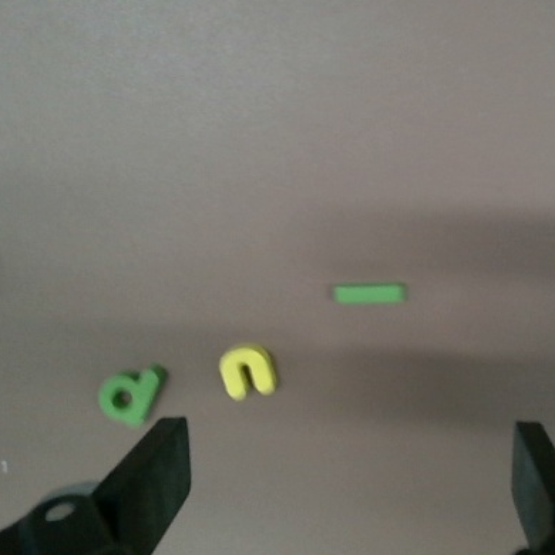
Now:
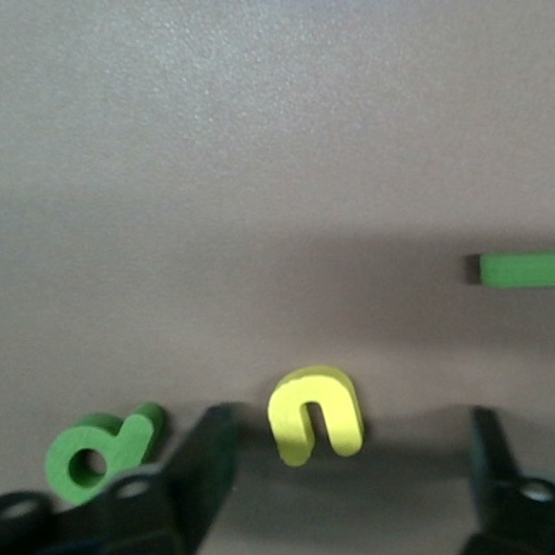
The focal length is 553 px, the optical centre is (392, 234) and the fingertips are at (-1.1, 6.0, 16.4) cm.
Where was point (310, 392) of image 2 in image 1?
[243, 358]
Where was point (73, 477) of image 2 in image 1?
[115, 406]
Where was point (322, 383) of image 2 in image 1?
[249, 353]
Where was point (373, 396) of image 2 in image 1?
[280, 359]
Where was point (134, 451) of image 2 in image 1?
[148, 390]
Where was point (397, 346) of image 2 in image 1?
[292, 332]
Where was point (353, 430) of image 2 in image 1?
[269, 382]
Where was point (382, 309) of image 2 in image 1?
[282, 311]
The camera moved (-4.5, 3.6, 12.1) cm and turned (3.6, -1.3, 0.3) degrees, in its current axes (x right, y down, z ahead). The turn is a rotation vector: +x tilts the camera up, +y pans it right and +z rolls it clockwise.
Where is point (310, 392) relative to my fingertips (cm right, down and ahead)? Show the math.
In image 1: (243, 358)
Lens distortion: small
Corrected for the turn = (243, 358) rotated by (-3.6, 1.3, -0.3) degrees = (255, 395)
Disparity in x = 255 - 310 = -55 px
Pixels from centre = 255 - 392 = -137 px
Depth = (focal length * move right - pixels from centre * move ahead) / disparity = (553 * (-4.5) - (-137) * 12.1) / (-55) = (-2488.5 - (-1657.7)) / (-55) = -830.8 / (-55) = 15.1 cm
Right of the camera = (x - centre x) * depth / focal length = (310 - 392) * 15.1 / 553 = -2.2 cm
Down from the camera = (y - centre y) * depth / focal length = (392 - 234) * 15.1 / 553 = 4.3 cm
Offset = (right, down, depth) - fingertips = (-2.2, 4.3, 15.1) - (-1.1, 6.0, 16.4) = (-1.1, -1.7, -1.3) cm
Is that point where the fingertips would close? maybe
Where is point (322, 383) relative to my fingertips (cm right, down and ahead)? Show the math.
In image 1: (249, 353)
Lens distortion: small
Corrected for the turn = (249, 353) rotated by (-3.6, 1.3, -0.3) degrees = (261, 390)
Disparity in x = 261 - 322 = -61 px
Pixels from centre = 261 - 392 = -131 px
Depth = (focal length * move right - pixels from centre * move ahead) / disparity = (553 * (-4.5) - (-131) * 12.1) / (-61) = (-2488.5 - (-1585.1)) / (-61) = -903.4 / (-61) = 14.8 cm
Right of the camera = (x - centre x) * depth / focal length = (322 - 392) * 14.8 / 553 = -1.9 cm
Down from the camera = (y - centre y) * depth / focal length = (383 - 234) * 14.8 / 553 = 4.0 cm
Offset = (right, down, depth) - fingertips = (-1.9, 4.0, 14.8) - (-1.1, 6.0, 16.4) = (-0.8, -2.0, -1.6) cm
Is that point where the fingertips would close? no
